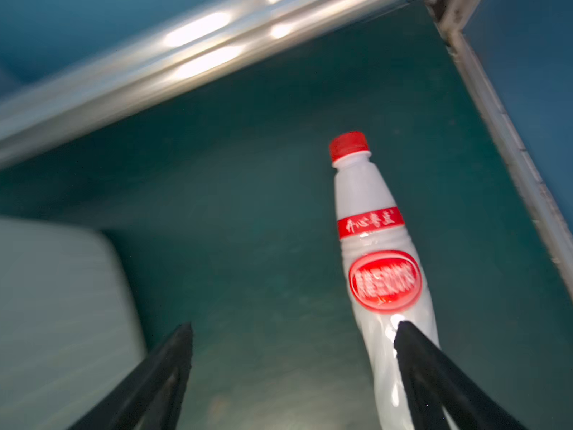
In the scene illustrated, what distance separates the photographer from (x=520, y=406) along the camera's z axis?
0.598 ft

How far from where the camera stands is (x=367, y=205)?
178mm

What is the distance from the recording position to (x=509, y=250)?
19.2 cm

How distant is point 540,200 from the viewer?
0.631 ft

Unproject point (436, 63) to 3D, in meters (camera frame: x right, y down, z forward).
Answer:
(0.140, -0.133, 0.215)

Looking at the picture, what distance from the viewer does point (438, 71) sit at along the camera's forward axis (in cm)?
21.4

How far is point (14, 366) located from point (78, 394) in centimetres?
4.4

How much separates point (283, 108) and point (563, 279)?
0.874 ft

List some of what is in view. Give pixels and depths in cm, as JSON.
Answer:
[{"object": "white red-capped bottle", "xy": [379, 261], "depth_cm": 16.6}]

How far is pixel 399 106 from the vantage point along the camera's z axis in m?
0.218

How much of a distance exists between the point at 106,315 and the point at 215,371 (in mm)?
103

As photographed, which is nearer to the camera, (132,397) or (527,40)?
(132,397)

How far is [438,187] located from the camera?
0.674ft

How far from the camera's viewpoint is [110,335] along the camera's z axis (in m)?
0.203

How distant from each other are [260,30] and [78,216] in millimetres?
264

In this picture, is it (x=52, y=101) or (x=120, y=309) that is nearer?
(x=52, y=101)

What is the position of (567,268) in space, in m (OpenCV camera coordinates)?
(0.216, 0.039, 0.185)
